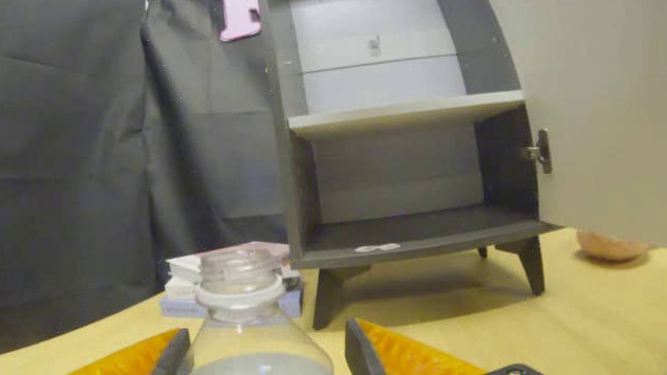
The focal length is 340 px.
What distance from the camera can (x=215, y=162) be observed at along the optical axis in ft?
3.514

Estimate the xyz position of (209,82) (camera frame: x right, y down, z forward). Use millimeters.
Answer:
(-449, -441, 1116)

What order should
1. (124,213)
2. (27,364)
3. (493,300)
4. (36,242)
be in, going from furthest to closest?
(124,213), (36,242), (493,300), (27,364)

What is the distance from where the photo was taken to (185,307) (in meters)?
0.532

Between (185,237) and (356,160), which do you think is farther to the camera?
(185,237)

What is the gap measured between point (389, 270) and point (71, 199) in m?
0.926

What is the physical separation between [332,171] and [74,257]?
2.641 ft

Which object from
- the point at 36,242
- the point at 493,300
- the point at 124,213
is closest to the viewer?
the point at 493,300

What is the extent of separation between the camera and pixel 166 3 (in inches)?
46.66

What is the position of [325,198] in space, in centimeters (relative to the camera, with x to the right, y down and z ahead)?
(-1.7, 2.8, 75.5)

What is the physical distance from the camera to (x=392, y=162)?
2.428 ft

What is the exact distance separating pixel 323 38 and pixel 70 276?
3.406 ft

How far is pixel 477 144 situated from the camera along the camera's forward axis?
720 millimetres

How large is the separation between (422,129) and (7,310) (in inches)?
45.88

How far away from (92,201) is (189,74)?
2.123 feet

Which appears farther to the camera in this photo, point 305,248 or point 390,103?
point 390,103

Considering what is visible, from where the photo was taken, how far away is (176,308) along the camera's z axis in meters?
0.531

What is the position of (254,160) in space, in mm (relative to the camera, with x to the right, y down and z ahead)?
(-257, -98, 1068)

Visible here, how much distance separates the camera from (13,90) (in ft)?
1.927

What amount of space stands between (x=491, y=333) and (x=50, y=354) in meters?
0.656

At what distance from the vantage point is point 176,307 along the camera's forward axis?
531mm

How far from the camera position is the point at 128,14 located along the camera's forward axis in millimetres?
1053

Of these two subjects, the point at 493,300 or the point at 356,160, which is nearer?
the point at 493,300
